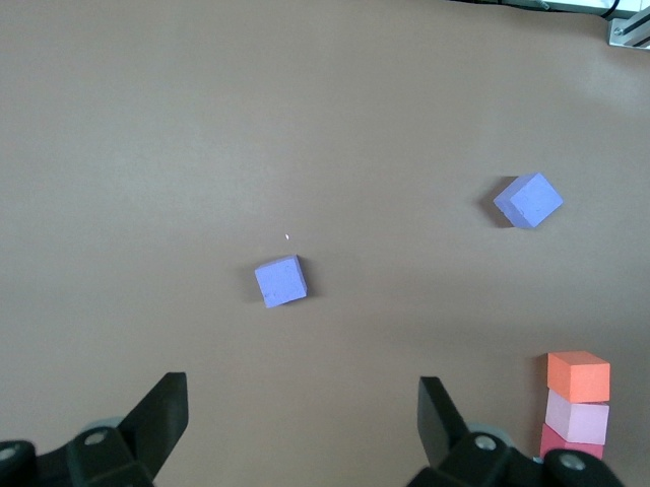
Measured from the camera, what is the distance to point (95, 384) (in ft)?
2.109

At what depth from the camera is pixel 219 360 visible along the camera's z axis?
0.644 metres

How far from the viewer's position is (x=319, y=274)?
638 millimetres

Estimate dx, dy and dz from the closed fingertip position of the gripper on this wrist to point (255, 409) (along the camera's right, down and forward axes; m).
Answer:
(-0.110, 0.206, 0.486)

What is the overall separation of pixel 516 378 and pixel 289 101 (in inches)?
23.17

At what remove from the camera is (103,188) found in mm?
623

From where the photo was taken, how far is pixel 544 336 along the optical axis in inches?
25.69

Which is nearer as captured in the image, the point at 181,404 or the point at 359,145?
the point at 181,404

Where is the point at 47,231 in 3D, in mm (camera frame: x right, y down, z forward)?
(-451, -26, 626)

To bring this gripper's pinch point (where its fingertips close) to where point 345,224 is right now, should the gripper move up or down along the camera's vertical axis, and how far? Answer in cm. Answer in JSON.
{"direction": "up", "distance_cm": 9.9}

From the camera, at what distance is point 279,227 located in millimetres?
633

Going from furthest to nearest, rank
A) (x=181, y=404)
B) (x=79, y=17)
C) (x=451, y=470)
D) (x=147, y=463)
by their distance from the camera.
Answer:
1. (x=79, y=17)
2. (x=181, y=404)
3. (x=147, y=463)
4. (x=451, y=470)

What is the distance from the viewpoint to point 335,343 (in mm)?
646

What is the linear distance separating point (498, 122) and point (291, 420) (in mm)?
593

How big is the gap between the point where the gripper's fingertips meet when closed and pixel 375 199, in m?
0.496

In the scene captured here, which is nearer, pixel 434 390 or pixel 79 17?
pixel 434 390

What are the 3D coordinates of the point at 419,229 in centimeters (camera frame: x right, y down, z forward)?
(14.8, -2.9, 63.7)

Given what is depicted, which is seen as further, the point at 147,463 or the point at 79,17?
the point at 79,17

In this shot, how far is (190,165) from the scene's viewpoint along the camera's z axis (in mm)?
624

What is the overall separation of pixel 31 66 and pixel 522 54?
0.773 meters

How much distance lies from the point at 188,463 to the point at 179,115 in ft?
1.878

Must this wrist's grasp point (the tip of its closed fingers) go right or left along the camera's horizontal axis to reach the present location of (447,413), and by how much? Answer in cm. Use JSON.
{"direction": "right", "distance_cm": 4.7}

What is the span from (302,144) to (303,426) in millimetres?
464

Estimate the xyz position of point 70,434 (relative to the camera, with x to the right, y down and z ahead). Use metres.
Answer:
(-0.428, 0.311, 0.648)

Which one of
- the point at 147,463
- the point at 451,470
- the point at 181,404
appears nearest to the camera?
the point at 451,470

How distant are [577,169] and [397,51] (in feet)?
1.146

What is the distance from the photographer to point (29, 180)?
2.034 feet
